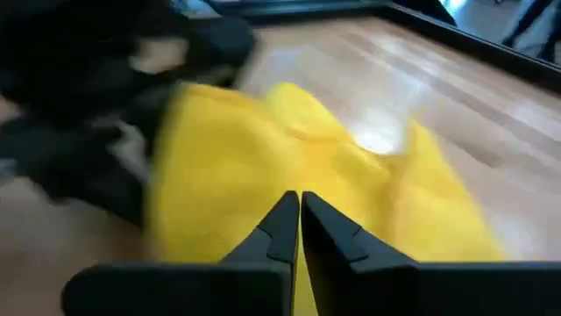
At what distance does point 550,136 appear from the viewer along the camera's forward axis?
25.9 cm

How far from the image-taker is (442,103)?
0.281 meters

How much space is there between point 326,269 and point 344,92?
0.756ft

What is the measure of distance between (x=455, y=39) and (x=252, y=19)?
0.923 feet

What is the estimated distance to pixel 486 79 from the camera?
0.335m

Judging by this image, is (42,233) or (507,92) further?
(507,92)

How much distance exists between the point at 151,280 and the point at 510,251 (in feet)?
0.654

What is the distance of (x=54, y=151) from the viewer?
11.7cm

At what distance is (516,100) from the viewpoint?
0.996 feet

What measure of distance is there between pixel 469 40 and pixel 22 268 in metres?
0.492

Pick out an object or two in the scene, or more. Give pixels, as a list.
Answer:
- yellow fabric [351,175]

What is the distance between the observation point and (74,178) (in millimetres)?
120

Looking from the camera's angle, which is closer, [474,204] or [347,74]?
[474,204]

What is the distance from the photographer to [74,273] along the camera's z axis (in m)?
0.127

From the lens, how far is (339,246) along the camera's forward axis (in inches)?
2.55

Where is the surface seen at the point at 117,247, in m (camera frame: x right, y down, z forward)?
(-0.079, 0.044, 0.138)

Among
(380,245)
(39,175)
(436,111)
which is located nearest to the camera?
(380,245)

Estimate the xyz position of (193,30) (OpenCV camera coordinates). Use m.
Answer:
(-0.046, -0.068, 0.152)
